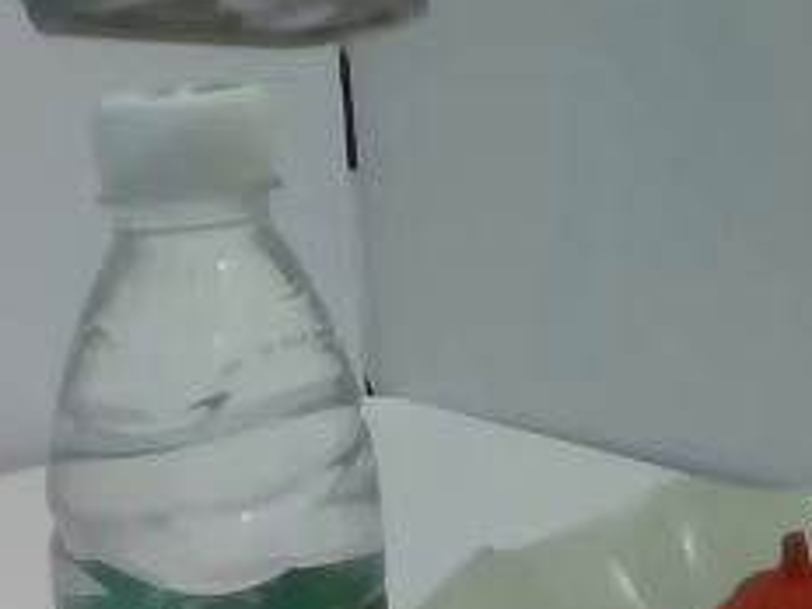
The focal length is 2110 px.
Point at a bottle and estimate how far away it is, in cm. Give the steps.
Location: (222, 565)
Edge pixels: (57, 526), (378, 504)
Apparent size = √((378 - 57)² + (526 - 504)²) = 322 px
Actual size ≈ 5.7 cm
Distance from the camera = focal length × actual size / apparent size = 2110 × 5.7 / 322 = 37.4 cm
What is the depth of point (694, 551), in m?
0.52
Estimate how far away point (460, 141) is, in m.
0.87
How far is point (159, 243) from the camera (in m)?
0.38
